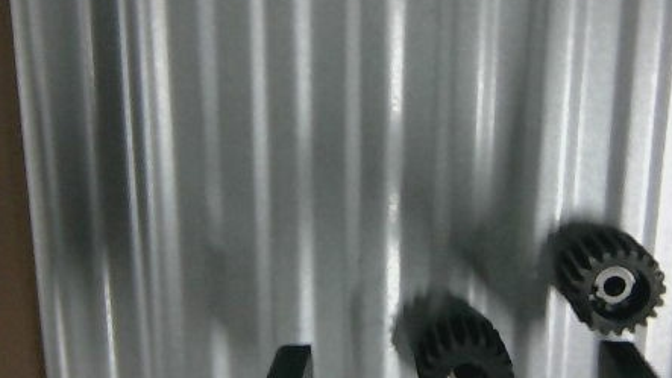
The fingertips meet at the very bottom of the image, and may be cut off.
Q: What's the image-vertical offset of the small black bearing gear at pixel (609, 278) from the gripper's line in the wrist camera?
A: Go 2.2 cm up.
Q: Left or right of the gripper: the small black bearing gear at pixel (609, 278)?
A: From what I can see, right.
